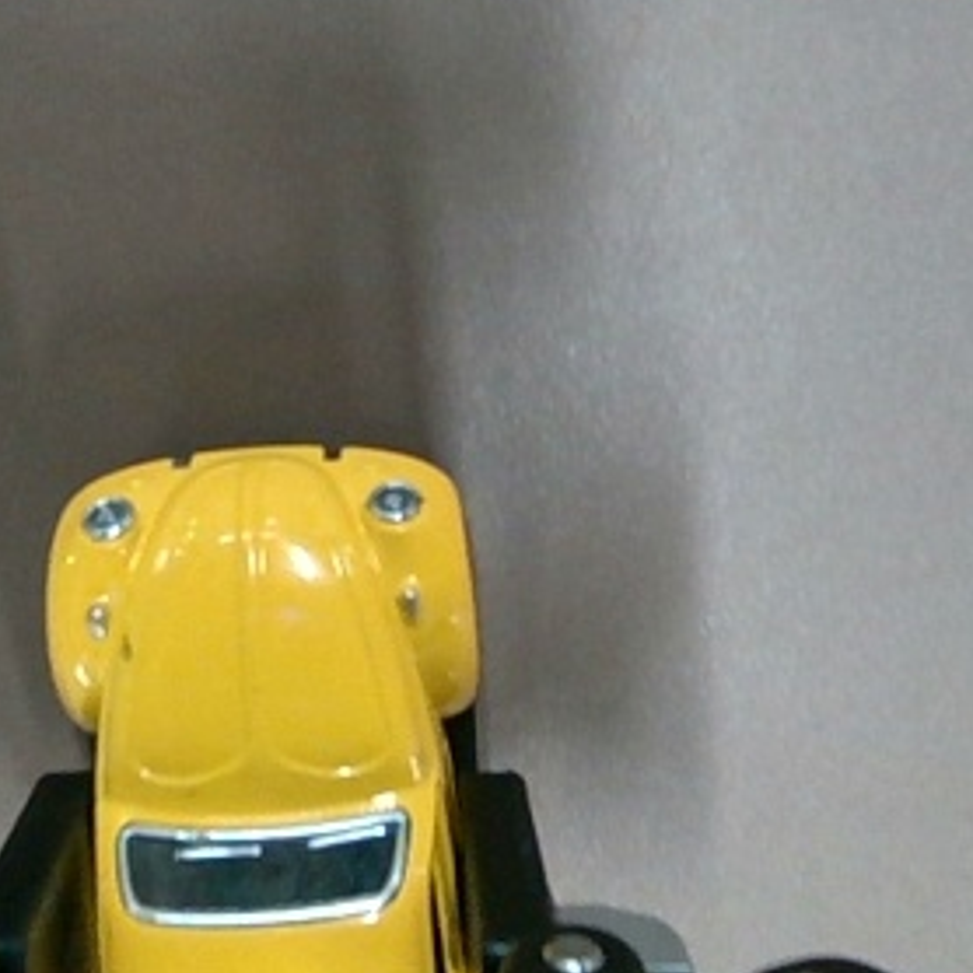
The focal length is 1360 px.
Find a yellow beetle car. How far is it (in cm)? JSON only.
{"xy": [260, 610], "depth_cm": 13.7}
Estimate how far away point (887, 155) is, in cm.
15.7
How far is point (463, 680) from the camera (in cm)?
14.7
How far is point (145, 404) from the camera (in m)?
0.160
